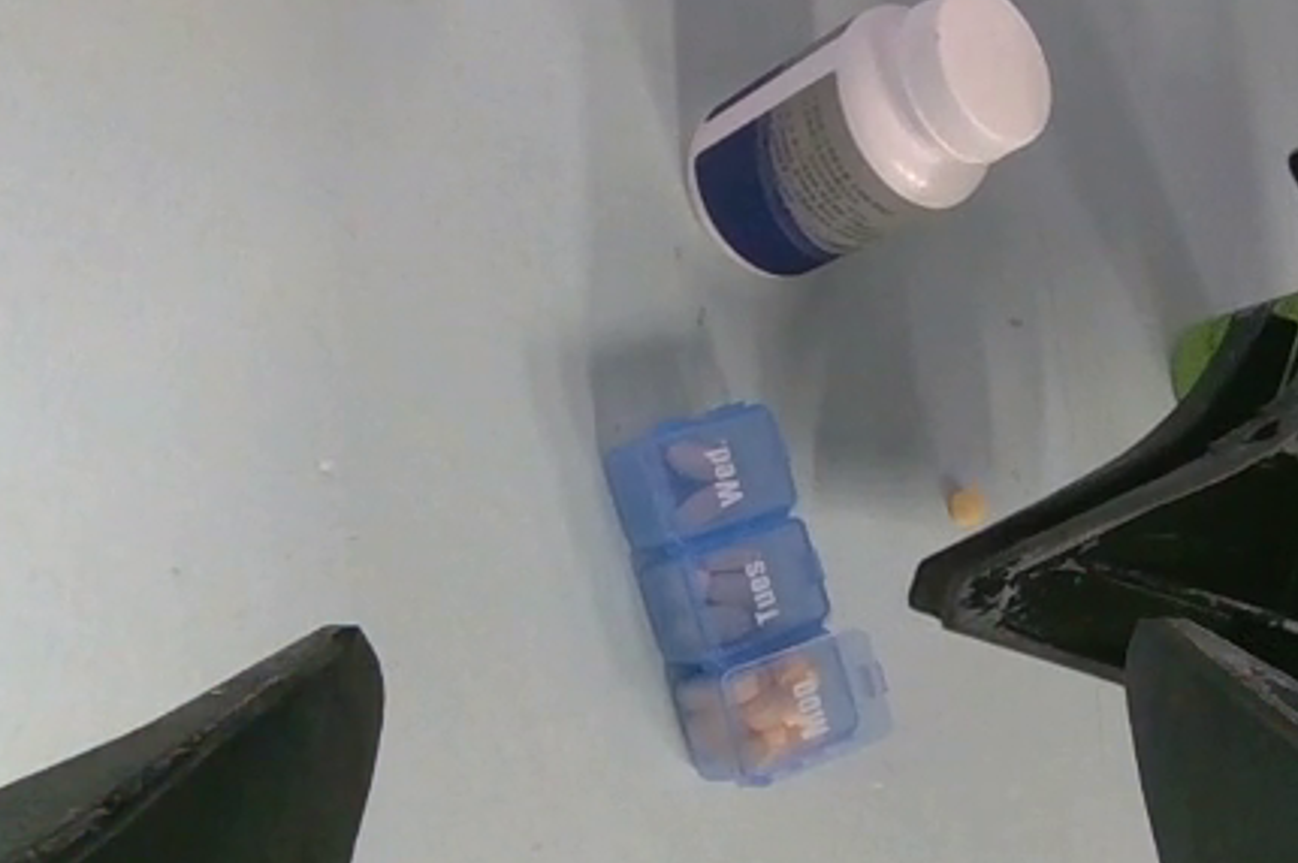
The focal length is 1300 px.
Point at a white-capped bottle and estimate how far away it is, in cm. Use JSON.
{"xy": [861, 131], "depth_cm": 29.6}
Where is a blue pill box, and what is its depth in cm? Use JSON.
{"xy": [744, 589], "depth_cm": 30.2}
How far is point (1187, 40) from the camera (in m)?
0.520
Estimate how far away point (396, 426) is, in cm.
27.9
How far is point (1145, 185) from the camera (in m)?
0.483
